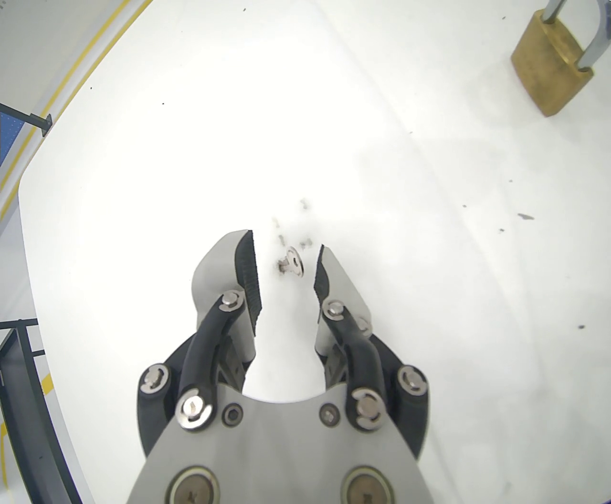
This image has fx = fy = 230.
### How far into the scene is the point at <366, 62>, counting from the camera (inches)?
6.0 in

### what is distance of the point at <439, 459> to the camera
(Unit: inches)
4.7 in

### From where the camera sits, does the point at <202, 224> lie nearer than the point at <362, 202>? (yes/no)
No

### What depth does the camera see the point at <437, 487> at (inches)?
4.6 in

### the depth at the point at <372, 273> (inches)?
5.5 in

### What is the distance between the camera and the point at <413, 139> (inches)?
5.5 in

